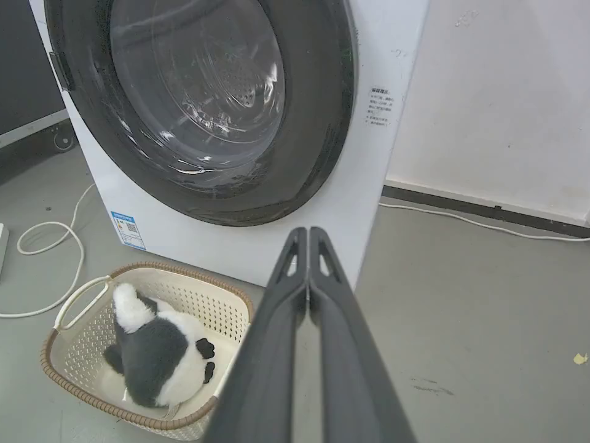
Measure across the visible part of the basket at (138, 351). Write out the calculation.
Actual span ~ 25.0 cm
Endpoints: (112, 414), (175, 266)
Span in the image = sqrt((175 - 112)**2 + (414 - 266)**2) = 161 px
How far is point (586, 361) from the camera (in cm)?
61.5
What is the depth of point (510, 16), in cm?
68.5
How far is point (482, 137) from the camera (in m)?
0.860
